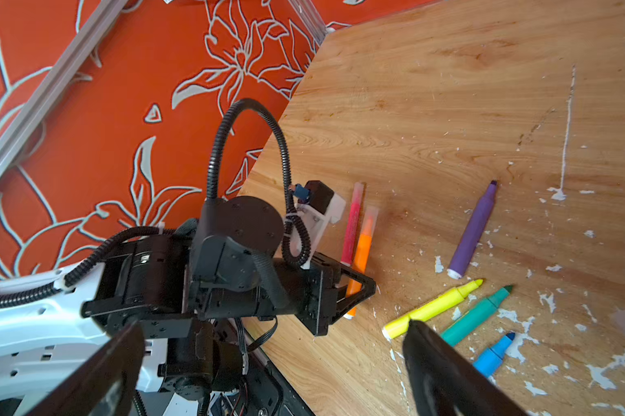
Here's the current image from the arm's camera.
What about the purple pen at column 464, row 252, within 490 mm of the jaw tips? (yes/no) Yes
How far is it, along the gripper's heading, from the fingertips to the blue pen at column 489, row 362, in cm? 10.3 cm
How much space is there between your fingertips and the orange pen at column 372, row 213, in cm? 36.9 cm
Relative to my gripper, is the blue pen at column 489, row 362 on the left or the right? Right
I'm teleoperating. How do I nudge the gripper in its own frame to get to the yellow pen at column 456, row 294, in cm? Right by 20.0 cm / down by 15.4 cm / forward by 15.9 cm
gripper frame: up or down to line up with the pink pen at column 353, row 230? Down
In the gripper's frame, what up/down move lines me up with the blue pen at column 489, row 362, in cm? Down by 17.8 cm
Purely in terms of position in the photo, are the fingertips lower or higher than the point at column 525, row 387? Higher
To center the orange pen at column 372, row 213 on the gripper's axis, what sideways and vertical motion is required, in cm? Right by 14.9 cm / down by 14.7 cm
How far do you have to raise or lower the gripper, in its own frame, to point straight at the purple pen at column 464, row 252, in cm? Down by 12.3 cm
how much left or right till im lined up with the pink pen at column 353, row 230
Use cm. Right by 11.9 cm
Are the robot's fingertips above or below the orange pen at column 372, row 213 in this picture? Below
